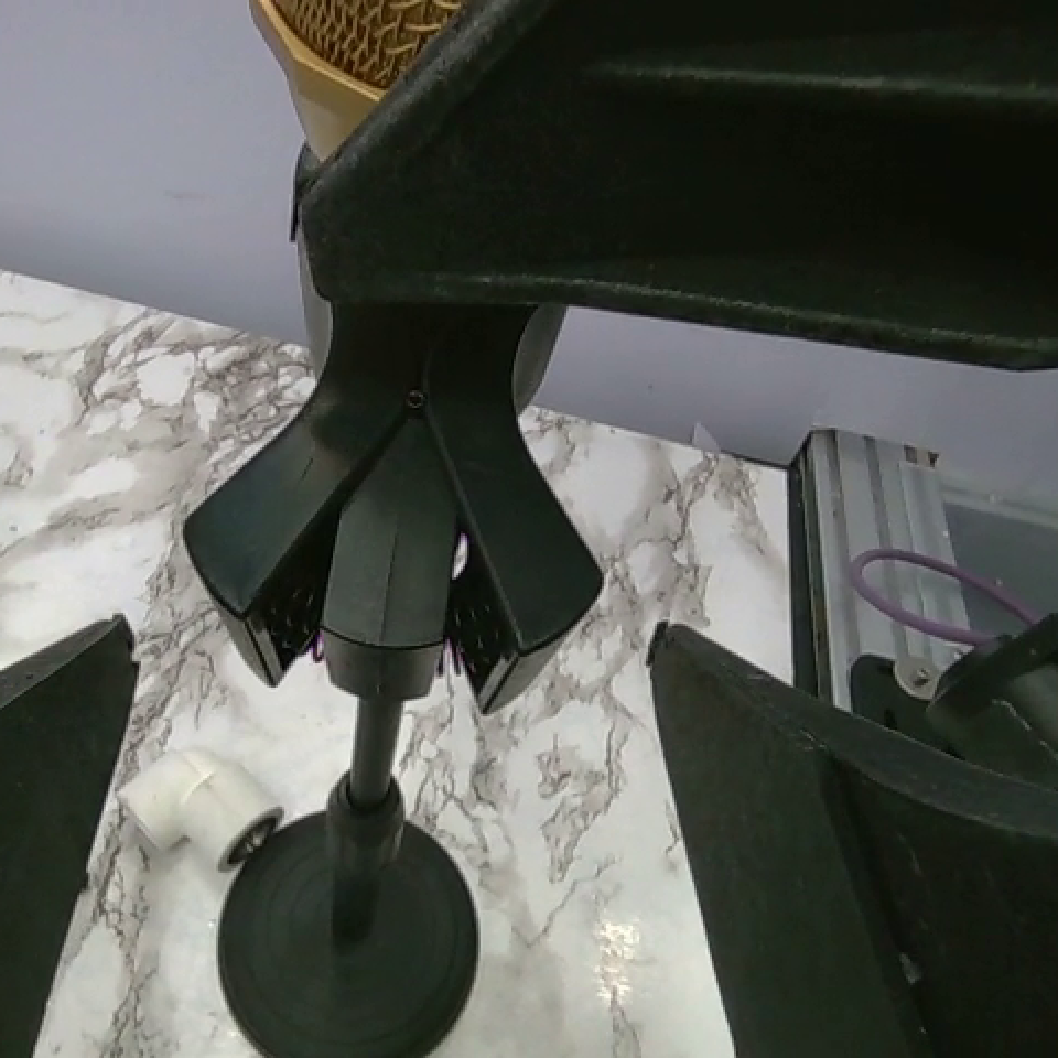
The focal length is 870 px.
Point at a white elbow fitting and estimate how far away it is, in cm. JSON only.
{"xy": [212, 801], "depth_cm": 36.7}
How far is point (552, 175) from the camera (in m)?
0.084
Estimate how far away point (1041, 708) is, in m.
0.327
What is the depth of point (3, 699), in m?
0.108
